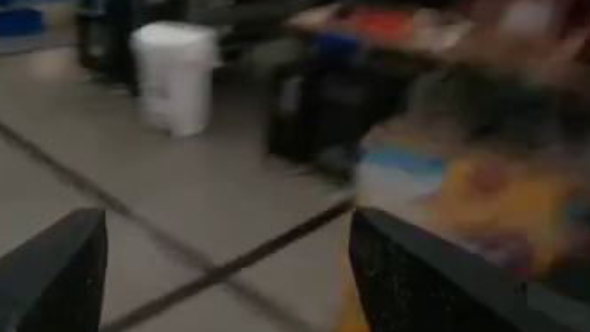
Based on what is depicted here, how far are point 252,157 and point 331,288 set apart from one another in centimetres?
117.8

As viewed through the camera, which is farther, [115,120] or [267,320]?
[115,120]

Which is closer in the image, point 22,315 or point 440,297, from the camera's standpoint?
point 22,315

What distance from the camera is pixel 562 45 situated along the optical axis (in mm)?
2662

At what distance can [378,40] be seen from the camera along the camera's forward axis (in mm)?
3015

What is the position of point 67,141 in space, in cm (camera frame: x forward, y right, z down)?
(329.4, -136.4, -14.2)

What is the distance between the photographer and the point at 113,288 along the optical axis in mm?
2146

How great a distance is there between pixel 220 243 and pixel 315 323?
59.2 cm

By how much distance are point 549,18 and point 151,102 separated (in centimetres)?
216.4

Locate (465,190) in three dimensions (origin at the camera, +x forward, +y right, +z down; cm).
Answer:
(50.5, 13.5, 1.9)

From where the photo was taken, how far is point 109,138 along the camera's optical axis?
3.404 meters

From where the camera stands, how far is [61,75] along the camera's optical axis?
4.377 meters

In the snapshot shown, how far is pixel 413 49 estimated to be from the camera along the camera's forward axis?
2871 mm

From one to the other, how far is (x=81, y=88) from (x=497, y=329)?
444.1 cm

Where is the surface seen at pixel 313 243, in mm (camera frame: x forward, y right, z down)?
(2595, 68, 335)

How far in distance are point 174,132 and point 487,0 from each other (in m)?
1.891

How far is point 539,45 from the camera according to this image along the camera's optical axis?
2.528 meters

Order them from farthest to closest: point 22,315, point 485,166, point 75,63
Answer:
point 75,63 > point 485,166 > point 22,315

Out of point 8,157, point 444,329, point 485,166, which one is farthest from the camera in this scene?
point 8,157

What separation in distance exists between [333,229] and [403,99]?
3.026ft

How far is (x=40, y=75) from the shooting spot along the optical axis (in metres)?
4.335

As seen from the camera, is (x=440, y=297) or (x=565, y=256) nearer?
(x=440, y=297)

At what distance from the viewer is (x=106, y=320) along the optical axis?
6.483 feet
